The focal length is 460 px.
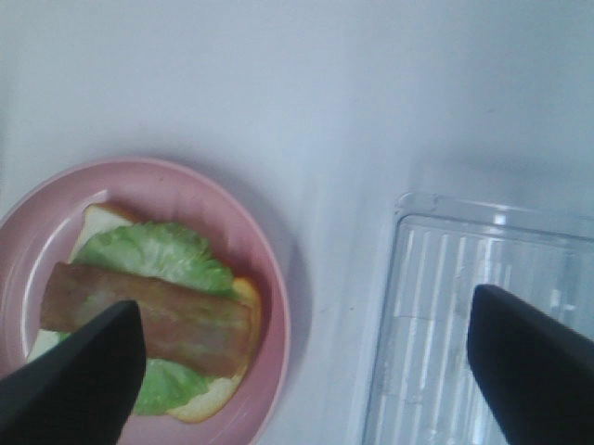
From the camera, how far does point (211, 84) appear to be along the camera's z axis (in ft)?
1.019

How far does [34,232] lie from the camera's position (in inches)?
11.88

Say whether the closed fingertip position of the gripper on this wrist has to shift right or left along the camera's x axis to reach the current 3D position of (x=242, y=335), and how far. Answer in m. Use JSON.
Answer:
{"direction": "left", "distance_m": 0.032}

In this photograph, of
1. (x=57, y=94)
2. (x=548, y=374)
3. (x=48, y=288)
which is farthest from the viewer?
(x=57, y=94)

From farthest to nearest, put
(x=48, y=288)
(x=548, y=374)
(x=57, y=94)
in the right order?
(x=57, y=94)
(x=48, y=288)
(x=548, y=374)

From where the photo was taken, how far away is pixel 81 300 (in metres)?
0.278

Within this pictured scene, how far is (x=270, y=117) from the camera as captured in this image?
1.009ft

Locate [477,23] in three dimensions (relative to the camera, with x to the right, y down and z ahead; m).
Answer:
(0.114, -0.115, 0.296)

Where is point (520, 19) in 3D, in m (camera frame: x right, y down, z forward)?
(0.140, -0.117, 0.294)

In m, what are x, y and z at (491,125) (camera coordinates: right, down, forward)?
(0.123, -0.051, 0.296)

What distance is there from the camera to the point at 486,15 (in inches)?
11.64

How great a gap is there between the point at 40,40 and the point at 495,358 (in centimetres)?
34.1

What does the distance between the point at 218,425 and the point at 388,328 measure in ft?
0.408

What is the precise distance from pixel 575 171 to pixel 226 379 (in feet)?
0.817

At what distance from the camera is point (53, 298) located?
28.1 cm

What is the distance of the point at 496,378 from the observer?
10.6 cm

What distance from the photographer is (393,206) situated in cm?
30.0

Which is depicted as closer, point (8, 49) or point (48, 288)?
point (48, 288)

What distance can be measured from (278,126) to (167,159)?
0.078 m

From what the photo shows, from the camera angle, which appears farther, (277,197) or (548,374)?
(277,197)

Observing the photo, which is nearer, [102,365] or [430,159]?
[102,365]

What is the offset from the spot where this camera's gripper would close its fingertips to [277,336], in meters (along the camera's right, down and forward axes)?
(-0.012, 0.050, 0.168)

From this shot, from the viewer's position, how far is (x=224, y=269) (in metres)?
0.281

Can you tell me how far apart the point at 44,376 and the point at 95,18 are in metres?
0.296

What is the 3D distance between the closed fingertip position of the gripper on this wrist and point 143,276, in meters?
0.186

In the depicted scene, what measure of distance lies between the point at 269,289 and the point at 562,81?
0.737ft

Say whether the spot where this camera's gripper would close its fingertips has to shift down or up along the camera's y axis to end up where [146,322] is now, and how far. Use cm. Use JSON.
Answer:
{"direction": "down", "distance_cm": 3.7}
